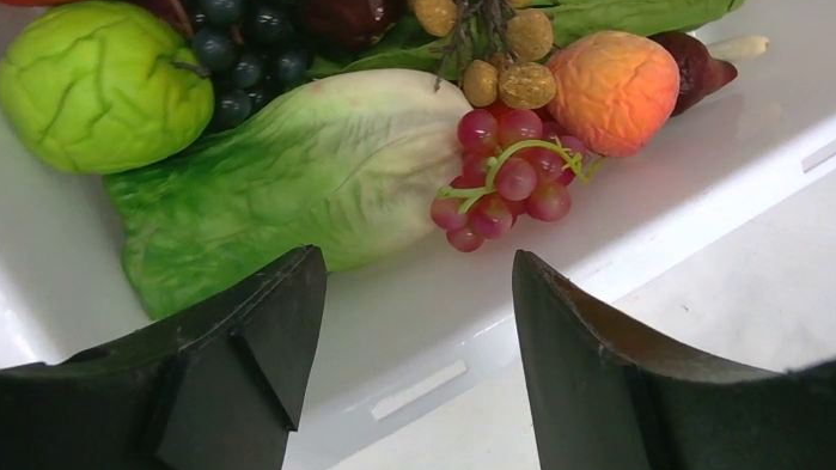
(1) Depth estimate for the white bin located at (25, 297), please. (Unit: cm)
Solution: about 15.5 centimeters
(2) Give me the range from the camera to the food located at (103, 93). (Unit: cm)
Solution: about 17.9 centimeters
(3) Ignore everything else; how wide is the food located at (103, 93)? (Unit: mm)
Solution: about 68 millimeters
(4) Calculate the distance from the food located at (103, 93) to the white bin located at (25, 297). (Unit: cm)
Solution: about 7.1 centimeters
